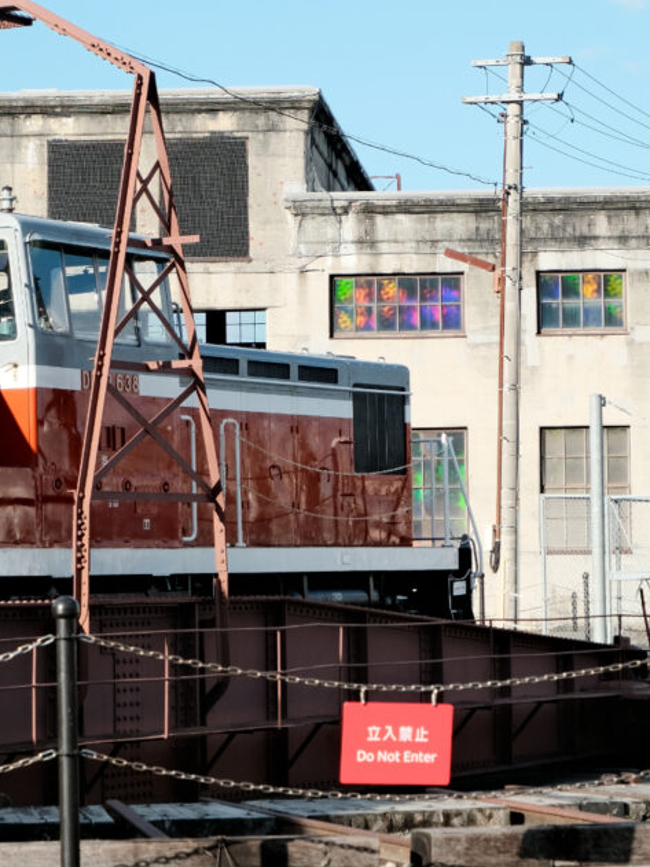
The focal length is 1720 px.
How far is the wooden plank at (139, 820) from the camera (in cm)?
1021.9
